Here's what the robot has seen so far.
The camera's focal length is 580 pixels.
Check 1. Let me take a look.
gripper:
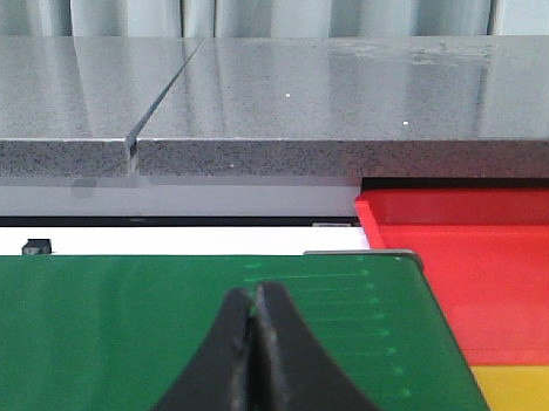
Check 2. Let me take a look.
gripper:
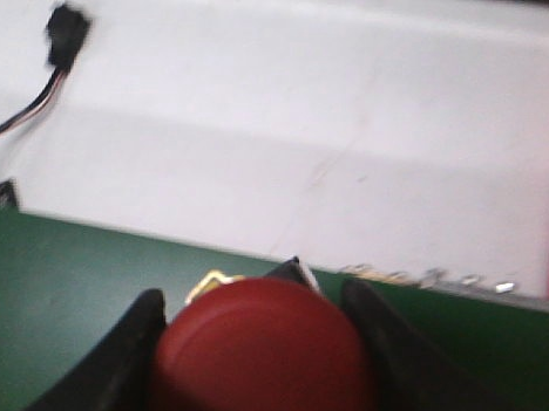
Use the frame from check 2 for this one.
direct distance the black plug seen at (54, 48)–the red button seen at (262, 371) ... 0.315 m
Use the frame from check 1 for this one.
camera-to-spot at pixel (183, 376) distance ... 0.082 m
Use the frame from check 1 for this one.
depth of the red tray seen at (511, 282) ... 0.498 m
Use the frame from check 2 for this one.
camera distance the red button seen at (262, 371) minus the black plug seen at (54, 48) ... -0.259 m
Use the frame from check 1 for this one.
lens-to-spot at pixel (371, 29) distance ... 1.105 m
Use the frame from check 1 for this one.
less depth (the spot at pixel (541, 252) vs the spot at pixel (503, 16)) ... The spot at pixel (541, 252)
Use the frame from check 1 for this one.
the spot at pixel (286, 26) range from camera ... 1.097 m
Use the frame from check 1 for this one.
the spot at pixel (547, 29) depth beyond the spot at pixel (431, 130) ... 0.515 m
